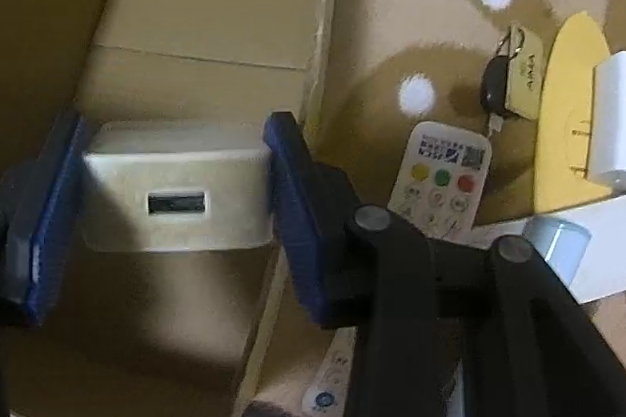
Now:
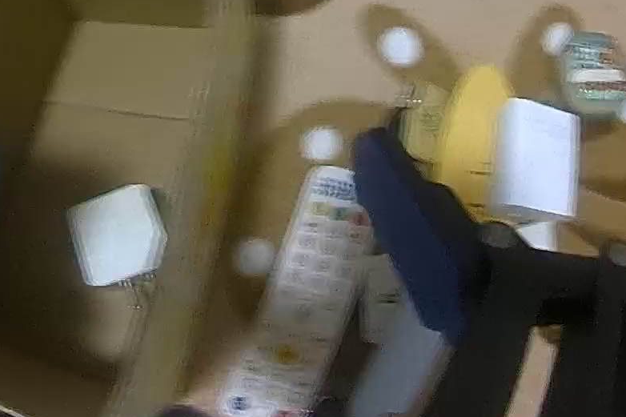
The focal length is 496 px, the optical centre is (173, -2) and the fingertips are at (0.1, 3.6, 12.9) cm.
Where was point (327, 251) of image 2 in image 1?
[430, 222]
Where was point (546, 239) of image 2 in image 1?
out of view
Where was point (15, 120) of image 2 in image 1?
[59, 68]
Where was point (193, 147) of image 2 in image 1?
[313, 99]
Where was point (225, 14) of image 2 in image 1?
out of view
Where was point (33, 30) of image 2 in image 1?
out of view
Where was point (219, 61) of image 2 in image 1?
out of view
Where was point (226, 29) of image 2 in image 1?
out of view
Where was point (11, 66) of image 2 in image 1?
[55, 4]
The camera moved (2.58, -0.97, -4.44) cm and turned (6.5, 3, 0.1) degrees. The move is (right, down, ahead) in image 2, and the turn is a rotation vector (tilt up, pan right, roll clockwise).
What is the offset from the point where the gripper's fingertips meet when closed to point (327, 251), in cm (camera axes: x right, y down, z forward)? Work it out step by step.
Same point in image 1: (430, 222)
Lens distortion: too large to triangulate
Depth by eye ~ 21.7 cm
Right of the camera ~ 7.8 cm
Down from the camera ~ 12.7 cm
Offset = (right, down, depth) - fingertips = (7.8, 12.7, 21.7) - (0.1, 3.6, 12.9) = (7.7, 9.1, 8.8) cm
Is that point where the fingertips would close? no
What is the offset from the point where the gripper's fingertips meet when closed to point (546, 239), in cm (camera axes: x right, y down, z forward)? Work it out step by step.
Same point in image 1: out of view, so can't triangulate
Depth by eye ~ 17.9 cm
Right of the camera ~ 19.4 cm
Down from the camera ~ 12.5 cm
Offset = (right, down, depth) - fingertips = (19.4, 12.5, 17.9) - (0.1, 3.6, 12.9) = (19.3, 8.9, 5.0) cm
Is that point where the fingertips would close? no
